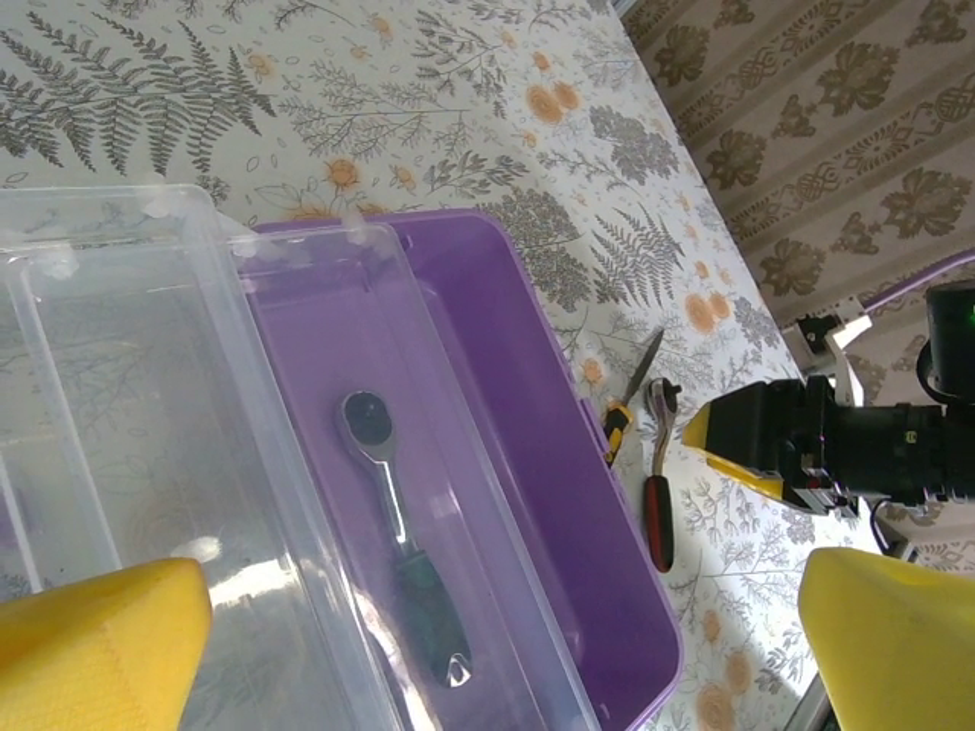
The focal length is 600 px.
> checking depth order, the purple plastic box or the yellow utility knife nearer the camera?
The purple plastic box
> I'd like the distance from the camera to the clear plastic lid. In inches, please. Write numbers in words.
Eleven inches
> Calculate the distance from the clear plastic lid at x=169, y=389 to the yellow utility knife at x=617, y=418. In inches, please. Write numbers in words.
Eleven inches
